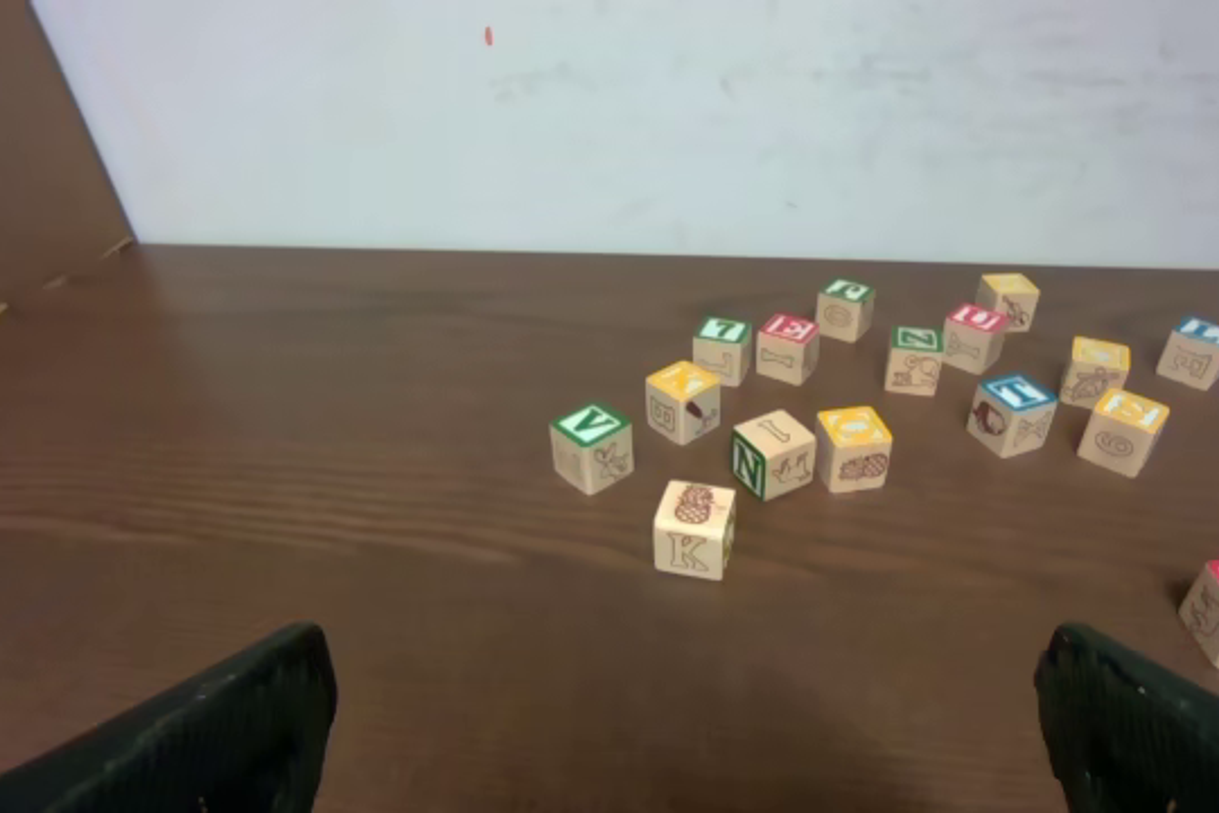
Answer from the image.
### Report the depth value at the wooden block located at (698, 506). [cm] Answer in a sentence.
The depth of the wooden block located at (698, 506) is 31.3cm.

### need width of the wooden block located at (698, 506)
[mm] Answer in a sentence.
The span of the wooden block located at (698, 506) from edge to edge is 32mm.

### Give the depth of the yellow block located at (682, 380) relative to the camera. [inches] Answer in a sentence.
Looking through the camera, the yellow block located at (682, 380) is about 15.7in away.

